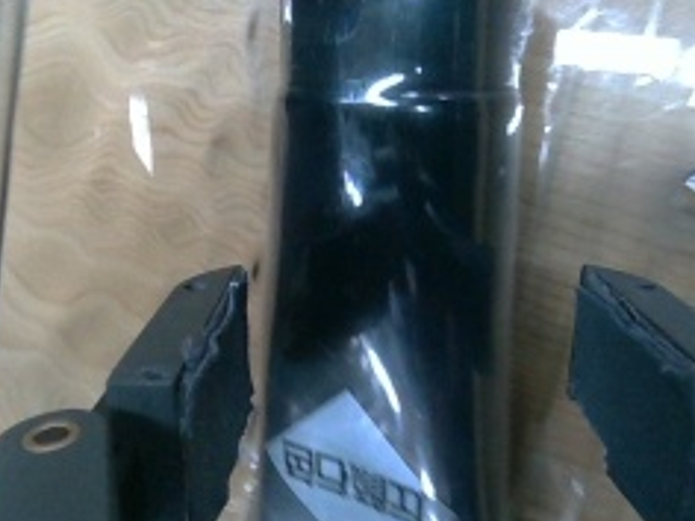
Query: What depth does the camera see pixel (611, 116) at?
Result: About 11.5 cm.
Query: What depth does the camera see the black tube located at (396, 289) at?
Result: About 8.7 cm.
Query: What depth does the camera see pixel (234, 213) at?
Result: About 14.9 cm.
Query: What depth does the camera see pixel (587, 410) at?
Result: About 9.2 cm.
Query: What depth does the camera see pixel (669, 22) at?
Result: About 10.9 cm.
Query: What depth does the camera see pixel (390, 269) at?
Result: About 8.6 cm.
